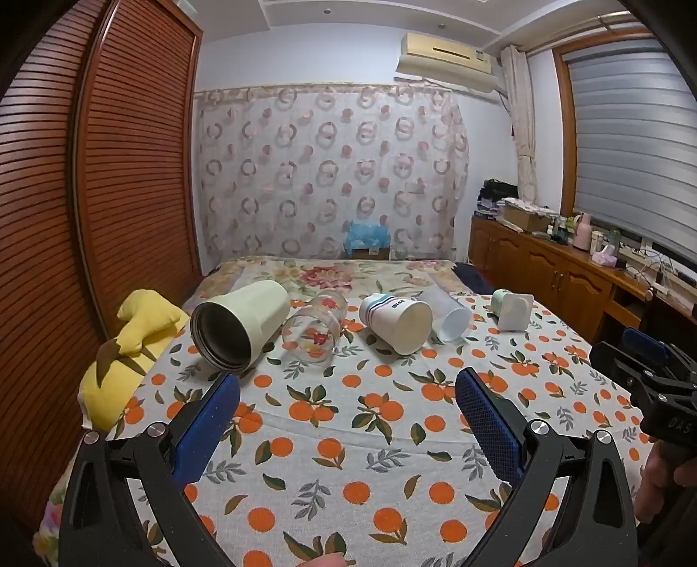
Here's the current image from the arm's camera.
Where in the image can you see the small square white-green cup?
(x=512, y=308)
